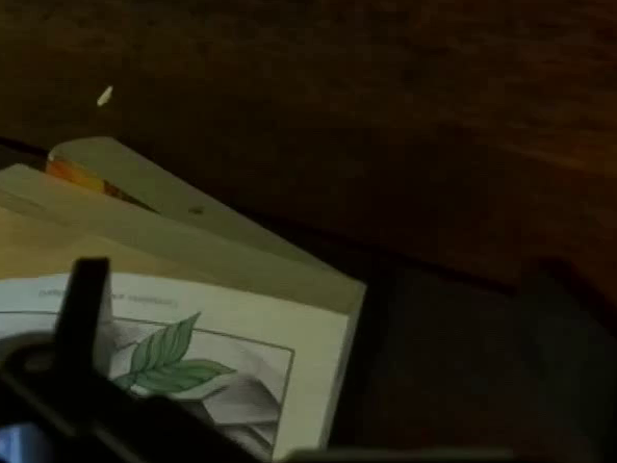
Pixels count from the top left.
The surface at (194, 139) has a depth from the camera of 27 cm.
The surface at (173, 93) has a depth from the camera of 27 cm.
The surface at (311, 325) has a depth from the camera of 22 cm.
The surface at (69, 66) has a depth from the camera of 28 cm.
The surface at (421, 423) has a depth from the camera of 27 cm.
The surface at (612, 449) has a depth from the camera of 10 cm.
